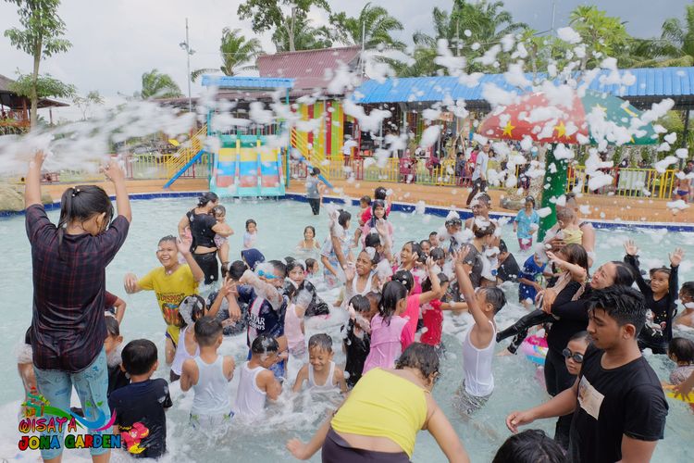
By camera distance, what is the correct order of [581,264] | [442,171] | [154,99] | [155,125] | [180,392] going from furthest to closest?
[154,99], [442,171], [155,125], [180,392], [581,264]

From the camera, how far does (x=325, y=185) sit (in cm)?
1677

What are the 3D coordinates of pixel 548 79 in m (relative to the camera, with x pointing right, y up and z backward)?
(5.37, 4.06, -13.30)

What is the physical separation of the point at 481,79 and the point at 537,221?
11.7m

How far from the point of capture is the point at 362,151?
2314 centimetres

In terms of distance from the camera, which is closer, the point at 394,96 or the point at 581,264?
the point at 581,264

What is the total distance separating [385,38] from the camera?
29453mm

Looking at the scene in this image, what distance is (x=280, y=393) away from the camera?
12.5ft

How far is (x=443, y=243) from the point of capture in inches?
276

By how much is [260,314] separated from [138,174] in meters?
19.6

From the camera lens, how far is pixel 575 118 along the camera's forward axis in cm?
734

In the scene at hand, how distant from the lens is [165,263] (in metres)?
4.10

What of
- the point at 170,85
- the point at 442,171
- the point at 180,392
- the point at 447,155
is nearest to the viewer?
the point at 180,392

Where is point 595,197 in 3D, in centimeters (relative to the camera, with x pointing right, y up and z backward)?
(748, 102, -1502)

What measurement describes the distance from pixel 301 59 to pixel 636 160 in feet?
55.1

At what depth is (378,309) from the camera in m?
3.72

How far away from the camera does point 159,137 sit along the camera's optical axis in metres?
36.2

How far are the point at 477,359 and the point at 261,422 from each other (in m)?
1.63

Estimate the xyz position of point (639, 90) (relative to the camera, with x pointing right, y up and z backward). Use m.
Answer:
(8.84, 4.26, -15.06)

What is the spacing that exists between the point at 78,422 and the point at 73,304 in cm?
76

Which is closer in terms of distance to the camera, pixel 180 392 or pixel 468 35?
pixel 180 392

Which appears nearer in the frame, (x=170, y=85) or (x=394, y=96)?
(x=394, y=96)

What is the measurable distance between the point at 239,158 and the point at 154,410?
13721 millimetres
